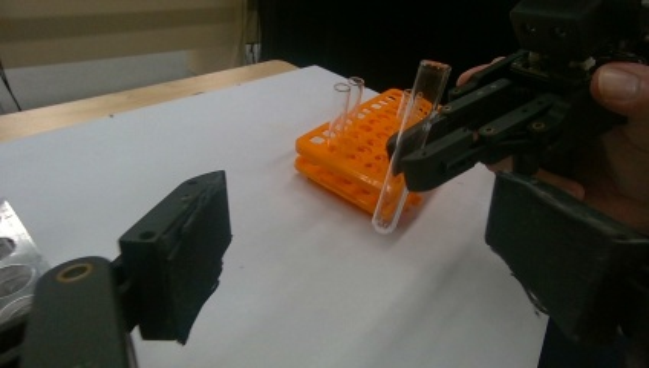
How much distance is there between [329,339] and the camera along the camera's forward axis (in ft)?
0.745

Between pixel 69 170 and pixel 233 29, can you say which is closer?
pixel 69 170

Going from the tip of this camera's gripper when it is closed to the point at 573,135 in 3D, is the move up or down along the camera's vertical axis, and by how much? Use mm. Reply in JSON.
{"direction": "up", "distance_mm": 30}

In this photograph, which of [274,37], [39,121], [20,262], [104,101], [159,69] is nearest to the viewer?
[20,262]

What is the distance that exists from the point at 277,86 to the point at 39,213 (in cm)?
38.1

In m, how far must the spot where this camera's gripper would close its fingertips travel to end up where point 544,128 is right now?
0.111

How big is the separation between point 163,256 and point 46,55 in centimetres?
163.4

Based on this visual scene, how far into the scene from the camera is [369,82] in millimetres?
1329

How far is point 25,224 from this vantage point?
0.261 m

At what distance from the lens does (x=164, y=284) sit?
0.215 ft

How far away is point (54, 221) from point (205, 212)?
0.877ft

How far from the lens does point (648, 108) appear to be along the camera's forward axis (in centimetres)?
15.8

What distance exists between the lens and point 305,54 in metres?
1.492

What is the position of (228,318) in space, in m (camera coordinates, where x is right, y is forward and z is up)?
(-0.065, 0.228, -0.093)

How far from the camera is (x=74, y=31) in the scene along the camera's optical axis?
4.163ft

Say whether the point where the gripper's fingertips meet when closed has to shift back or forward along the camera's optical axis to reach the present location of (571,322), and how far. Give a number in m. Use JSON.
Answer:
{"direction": "back", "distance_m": 0.042}

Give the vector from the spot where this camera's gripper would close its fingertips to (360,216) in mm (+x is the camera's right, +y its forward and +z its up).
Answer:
(27, 221, -27)

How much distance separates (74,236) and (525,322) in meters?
0.365

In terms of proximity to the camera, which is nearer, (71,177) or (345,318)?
(345,318)

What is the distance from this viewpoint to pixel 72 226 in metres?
0.267

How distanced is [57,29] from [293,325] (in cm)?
154.8

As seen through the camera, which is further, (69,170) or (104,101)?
(104,101)

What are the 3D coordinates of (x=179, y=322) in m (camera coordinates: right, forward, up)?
(-0.030, 0.070, -0.030)

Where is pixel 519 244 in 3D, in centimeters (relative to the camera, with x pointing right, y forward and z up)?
(5.2, 8.8, -1.6)

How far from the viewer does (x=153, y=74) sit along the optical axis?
80.71 inches

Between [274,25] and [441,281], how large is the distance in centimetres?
138.6

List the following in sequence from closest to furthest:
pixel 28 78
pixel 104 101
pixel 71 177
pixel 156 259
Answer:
pixel 156 259
pixel 71 177
pixel 104 101
pixel 28 78
